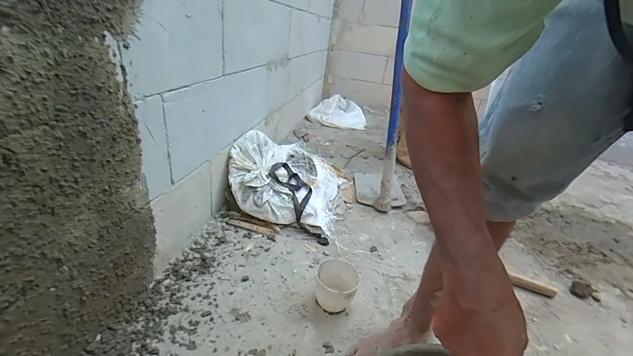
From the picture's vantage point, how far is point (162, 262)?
27.84 inches

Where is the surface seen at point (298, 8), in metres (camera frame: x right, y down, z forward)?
(-0.083, -0.801, 1.381)

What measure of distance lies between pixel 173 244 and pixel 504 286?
67.8 centimetres

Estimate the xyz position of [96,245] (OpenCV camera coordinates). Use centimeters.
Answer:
(-36.0, 11.0, 47.9)

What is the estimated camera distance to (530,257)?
3.011 ft

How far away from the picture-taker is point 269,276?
73.1cm

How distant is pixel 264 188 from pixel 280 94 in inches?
25.33

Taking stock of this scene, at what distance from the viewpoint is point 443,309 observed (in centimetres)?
30.1

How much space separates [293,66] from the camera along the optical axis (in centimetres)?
149.4

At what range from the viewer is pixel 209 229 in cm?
85.4

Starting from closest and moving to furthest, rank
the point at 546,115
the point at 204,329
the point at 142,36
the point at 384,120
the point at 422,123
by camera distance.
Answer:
the point at 422,123, the point at 546,115, the point at 142,36, the point at 204,329, the point at 384,120

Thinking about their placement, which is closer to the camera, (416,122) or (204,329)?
(416,122)

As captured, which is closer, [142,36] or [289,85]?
[142,36]

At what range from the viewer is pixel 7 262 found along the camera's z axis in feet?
1.153

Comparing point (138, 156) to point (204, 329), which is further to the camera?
point (204, 329)

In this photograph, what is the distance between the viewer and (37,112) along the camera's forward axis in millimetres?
353

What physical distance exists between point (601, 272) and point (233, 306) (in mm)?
1103

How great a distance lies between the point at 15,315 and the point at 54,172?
0.615ft

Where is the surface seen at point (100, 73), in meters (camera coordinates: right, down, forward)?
(-0.314, -0.151, 0.425)

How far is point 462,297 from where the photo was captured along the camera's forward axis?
0.282m

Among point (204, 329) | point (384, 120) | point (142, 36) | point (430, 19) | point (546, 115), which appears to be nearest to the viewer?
point (430, 19)

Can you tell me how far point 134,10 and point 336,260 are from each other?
23.69 inches

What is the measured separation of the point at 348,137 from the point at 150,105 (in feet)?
4.396
